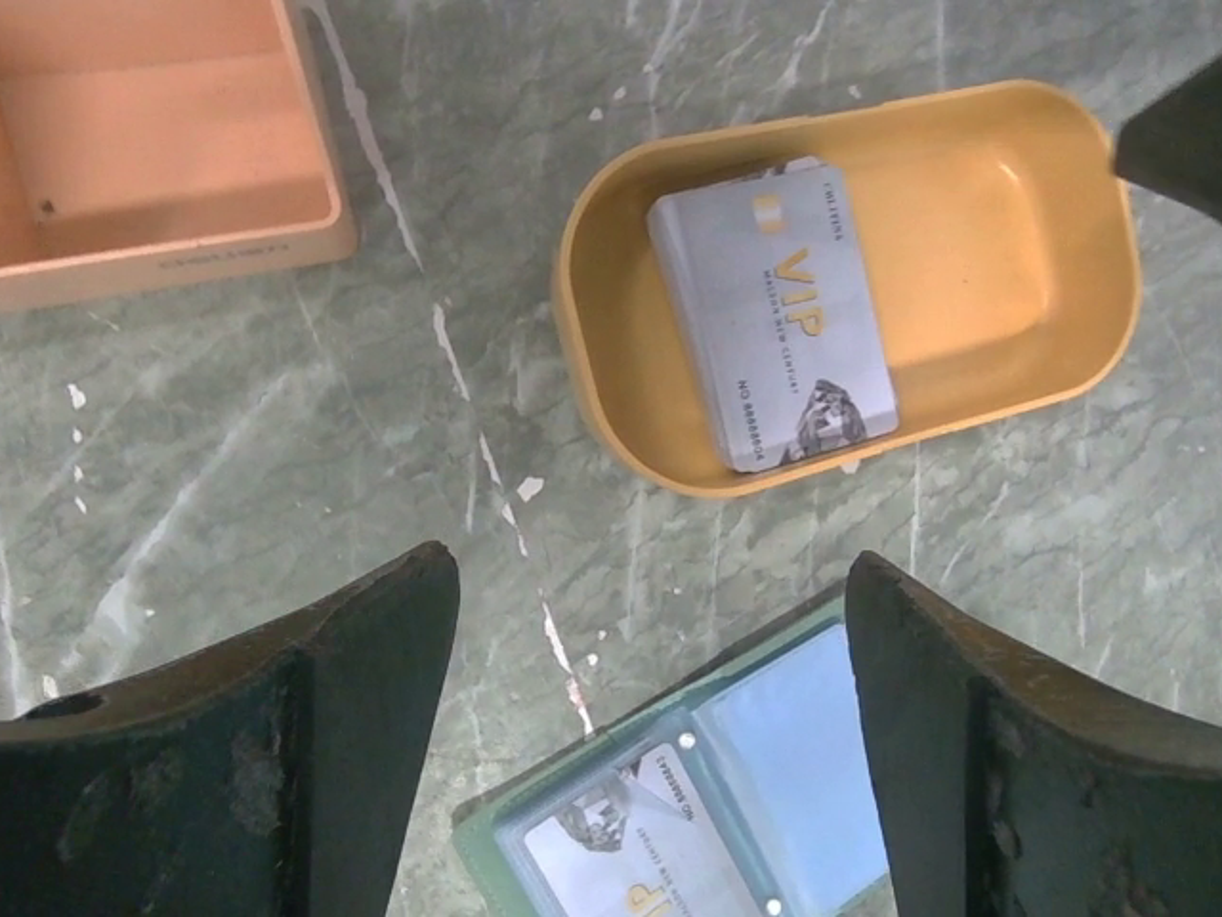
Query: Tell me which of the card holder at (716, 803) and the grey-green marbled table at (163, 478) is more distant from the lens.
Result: The more distant is the card holder.
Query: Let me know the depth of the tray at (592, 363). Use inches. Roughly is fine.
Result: That's 10 in.
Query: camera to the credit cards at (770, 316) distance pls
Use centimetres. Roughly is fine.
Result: Roughly 25 cm.
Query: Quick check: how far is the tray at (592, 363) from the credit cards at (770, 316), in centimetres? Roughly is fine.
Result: Approximately 6 cm.
